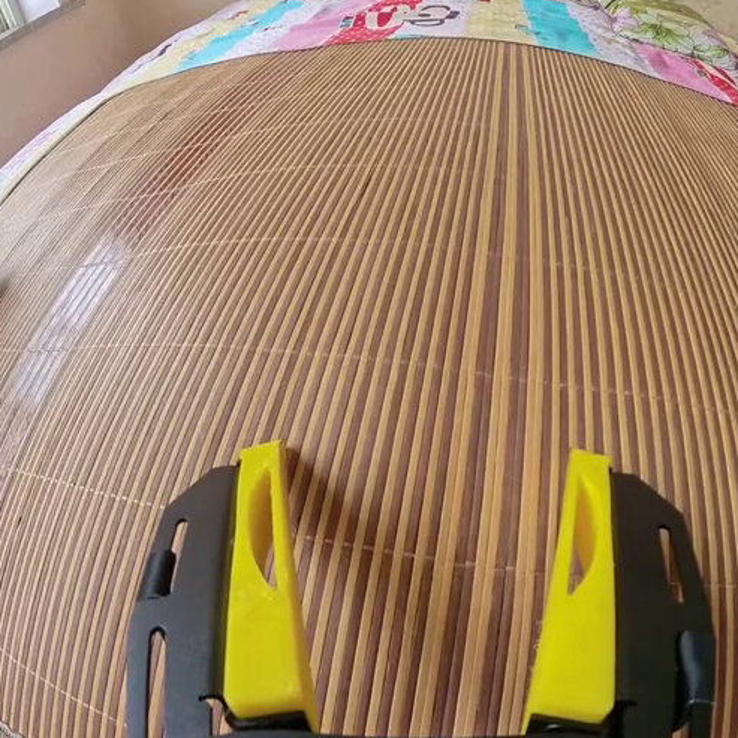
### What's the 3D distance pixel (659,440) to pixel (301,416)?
160mm

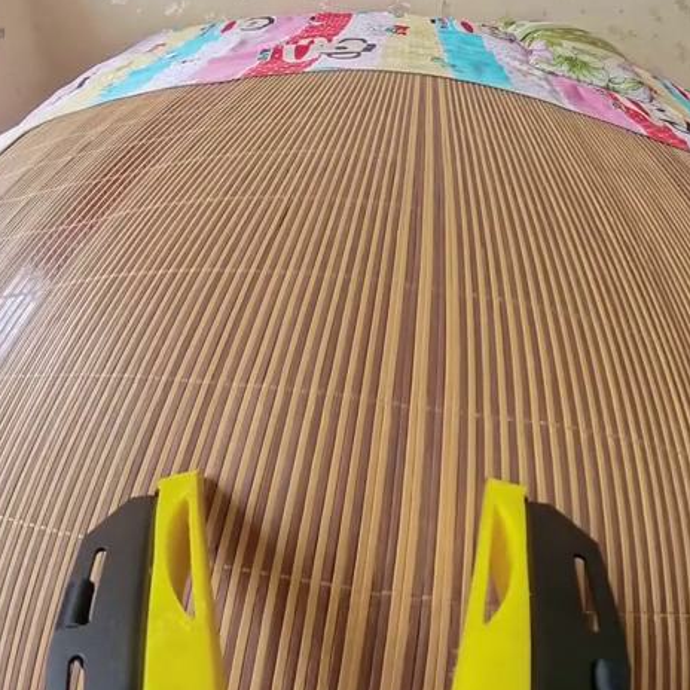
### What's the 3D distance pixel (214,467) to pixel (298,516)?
43mm

